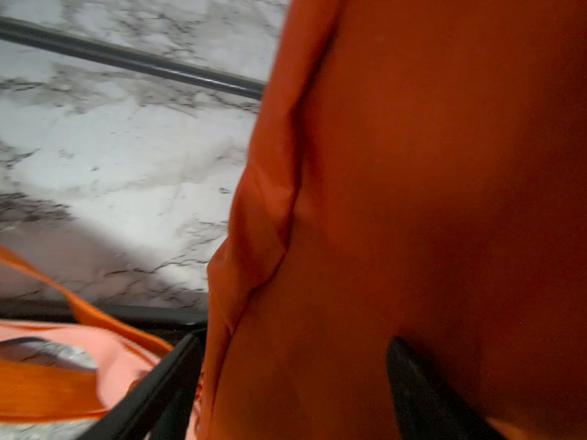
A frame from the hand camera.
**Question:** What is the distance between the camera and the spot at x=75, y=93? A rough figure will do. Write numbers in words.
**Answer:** Twenty centimetres.

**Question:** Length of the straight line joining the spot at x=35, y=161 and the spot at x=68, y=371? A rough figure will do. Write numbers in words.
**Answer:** Fifteen centimetres.

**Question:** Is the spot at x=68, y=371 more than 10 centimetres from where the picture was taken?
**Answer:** Yes.

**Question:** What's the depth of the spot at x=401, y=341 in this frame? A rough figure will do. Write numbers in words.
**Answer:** Nine centimetres.

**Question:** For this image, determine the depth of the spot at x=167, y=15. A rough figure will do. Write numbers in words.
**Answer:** Twenty-four centimetres.

